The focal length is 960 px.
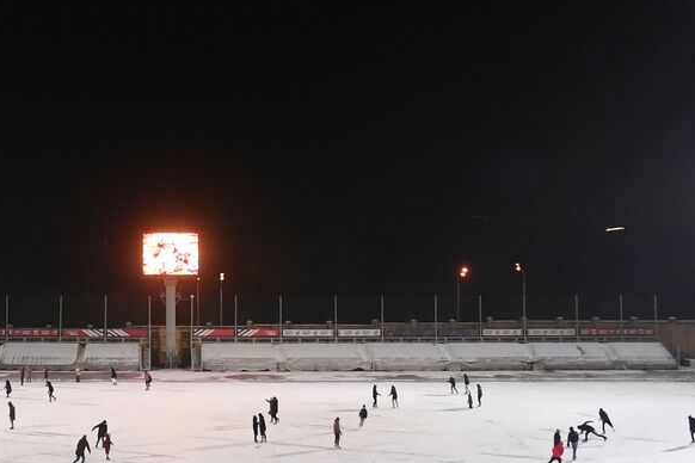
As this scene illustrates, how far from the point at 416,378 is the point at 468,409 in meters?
18.5

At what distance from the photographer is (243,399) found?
50991 millimetres

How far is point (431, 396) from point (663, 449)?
19478 mm

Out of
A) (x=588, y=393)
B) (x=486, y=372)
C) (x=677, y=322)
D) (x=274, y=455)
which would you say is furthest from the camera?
(x=677, y=322)

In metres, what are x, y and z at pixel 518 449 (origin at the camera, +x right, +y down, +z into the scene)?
(5.67, 7.50, 34.58)

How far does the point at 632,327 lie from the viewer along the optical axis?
81.4m

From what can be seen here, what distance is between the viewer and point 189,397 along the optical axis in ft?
167

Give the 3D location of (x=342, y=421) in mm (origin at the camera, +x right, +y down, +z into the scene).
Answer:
(-349, 8216, 41838)

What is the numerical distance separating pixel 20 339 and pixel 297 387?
27.3m

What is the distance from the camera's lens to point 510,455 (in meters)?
33.2

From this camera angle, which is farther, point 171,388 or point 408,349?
point 408,349

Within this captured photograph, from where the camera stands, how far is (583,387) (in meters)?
60.4

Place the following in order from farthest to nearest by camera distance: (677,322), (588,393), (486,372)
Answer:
(677,322) → (486,372) → (588,393)

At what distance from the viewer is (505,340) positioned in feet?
260

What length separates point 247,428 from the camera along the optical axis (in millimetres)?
38493

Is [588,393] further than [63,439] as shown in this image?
Yes

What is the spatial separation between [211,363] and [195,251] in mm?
9596

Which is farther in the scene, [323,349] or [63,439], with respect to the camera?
[323,349]

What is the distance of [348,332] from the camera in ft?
255

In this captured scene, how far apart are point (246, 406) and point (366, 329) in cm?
3239

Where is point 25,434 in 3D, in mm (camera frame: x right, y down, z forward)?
(-12163, 7808, 34851)

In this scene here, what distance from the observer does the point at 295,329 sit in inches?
3025

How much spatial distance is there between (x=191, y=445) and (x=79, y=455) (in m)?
5.78
